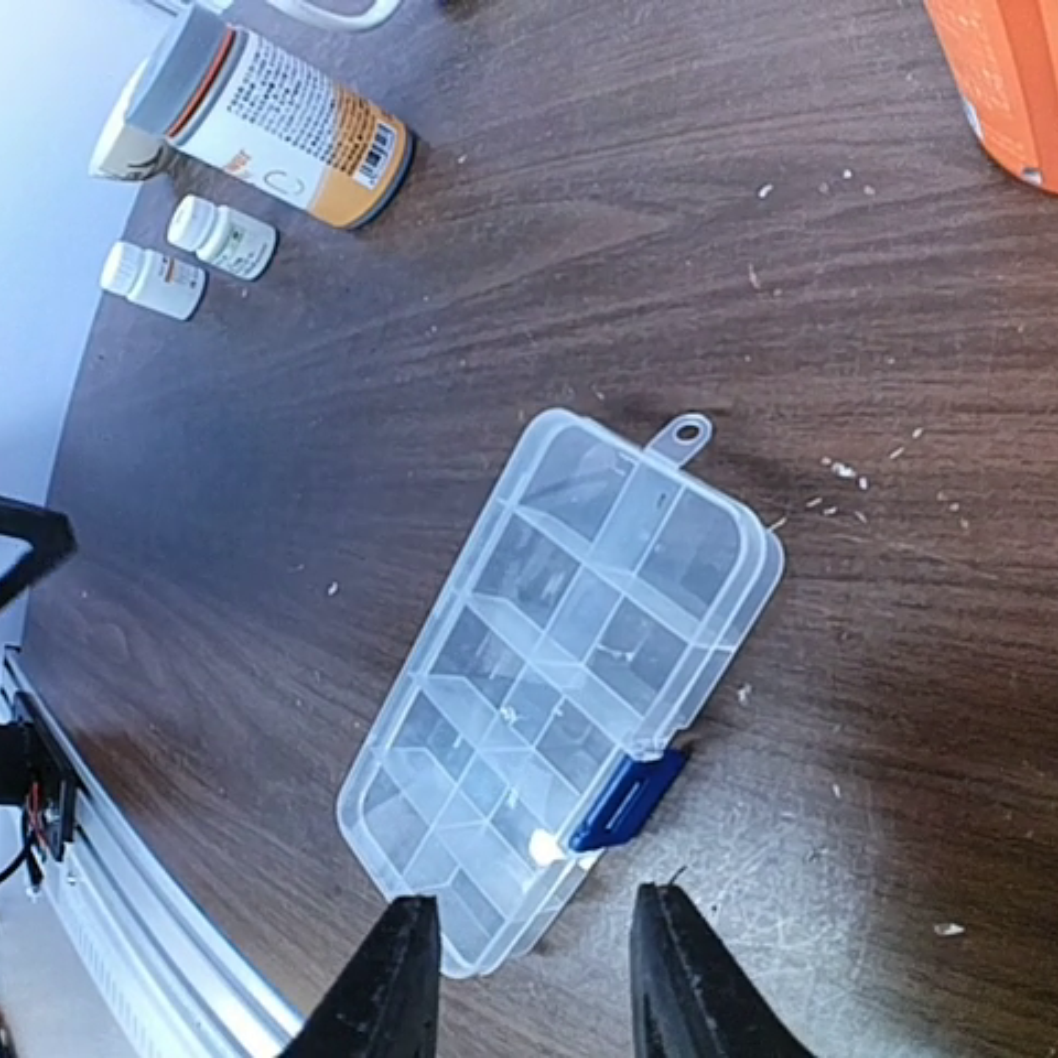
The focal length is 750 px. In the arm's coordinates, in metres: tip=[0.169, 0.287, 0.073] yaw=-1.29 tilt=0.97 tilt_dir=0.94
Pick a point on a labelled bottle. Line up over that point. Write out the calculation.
Labelled bottle: at (228, 98)
Spot straight below the gripper: (745, 857)
Offset right in the picture ≈ -0.115 m
Offset up in the picture ≈ 0.232 m
Picture right, in the arm's axes = (cos(yaw), sin(yaw)) = (cos(-1.29), sin(-1.29)) = (0.277, -0.961)
Picture up, in the arm's axes = (-sin(yaw), cos(yaw)) = (0.961, 0.277)
Move = offset right · picture right + offset up · picture up = -0.115 · (0.277, -0.961) + 0.232 · (0.961, 0.277) = (0.191, 0.175) m
Goal = tip + move = (0.169, 0.287) + (0.191, 0.175) = (0.360, 0.462) m
Length of the move = √(0.191² + 0.175²) = 0.259 m
Already lined up (within 0.02 m)? 0.259 ≥ 0.02, so no
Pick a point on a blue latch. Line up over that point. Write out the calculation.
Blue latch: at (638, 783)
Spot straight below the gripper: (745, 857)
Offset right in the picture ≈ -0.017 m
Offset up in the picture ≈ 0.016 m
Picture right, in the arm's axes = (cos(yaw), sin(yaw)) = (cos(-1.29), sin(-1.29)) = (0.277, -0.961)
Picture up, in the arm's axes = (-sin(yaw), cos(yaw)) = (0.961, 0.277)
Move = offset right · picture right + offset up · picture up = -0.017 · (0.277, -0.961) + 0.016 · (0.961, 0.277) = (0.011, 0.021) m
Goal = tip + move = (0.169, 0.287) + (0.011, 0.021) = (0.180, 0.308) m
Length of the move = √(0.011² + 0.021²) = 0.024 m
Already lined up (within 0.02 m)? 0.024 ≥ 0.02, so no
